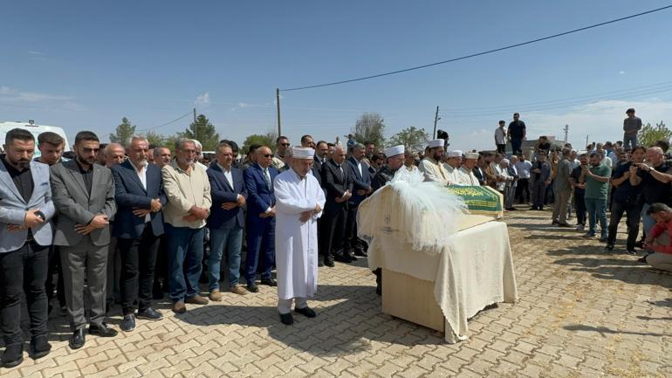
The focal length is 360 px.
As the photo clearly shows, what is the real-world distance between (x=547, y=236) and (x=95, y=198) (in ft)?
30.2

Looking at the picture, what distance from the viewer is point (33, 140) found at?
3.32 metres

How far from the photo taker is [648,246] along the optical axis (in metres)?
6.23

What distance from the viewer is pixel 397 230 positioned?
12.5 ft

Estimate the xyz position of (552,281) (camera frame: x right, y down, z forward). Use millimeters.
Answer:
(3313, 1419, 5594)

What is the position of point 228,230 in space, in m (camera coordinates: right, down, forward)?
(-1.43, 0.55, 4.83)

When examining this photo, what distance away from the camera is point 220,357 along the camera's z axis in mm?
3414

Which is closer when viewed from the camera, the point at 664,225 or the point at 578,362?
the point at 578,362

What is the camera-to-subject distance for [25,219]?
3.12 metres

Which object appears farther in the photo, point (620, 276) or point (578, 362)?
point (620, 276)

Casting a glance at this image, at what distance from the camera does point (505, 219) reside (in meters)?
11.4

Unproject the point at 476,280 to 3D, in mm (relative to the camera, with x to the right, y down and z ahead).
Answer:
(1580, 1028, 4090)

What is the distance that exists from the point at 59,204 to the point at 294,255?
231cm

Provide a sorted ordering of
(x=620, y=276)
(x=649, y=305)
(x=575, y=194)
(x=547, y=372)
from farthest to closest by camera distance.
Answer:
(x=575, y=194), (x=620, y=276), (x=649, y=305), (x=547, y=372)

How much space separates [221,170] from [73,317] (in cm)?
221

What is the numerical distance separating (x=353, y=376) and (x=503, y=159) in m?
11.5

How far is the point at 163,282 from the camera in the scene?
5.18m

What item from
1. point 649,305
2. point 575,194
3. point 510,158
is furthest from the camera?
point 510,158

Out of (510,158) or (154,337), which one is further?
(510,158)

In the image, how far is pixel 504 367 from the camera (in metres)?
3.26

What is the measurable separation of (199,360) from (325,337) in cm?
124

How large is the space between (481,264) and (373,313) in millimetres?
1392

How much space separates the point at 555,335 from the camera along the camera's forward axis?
3844 mm
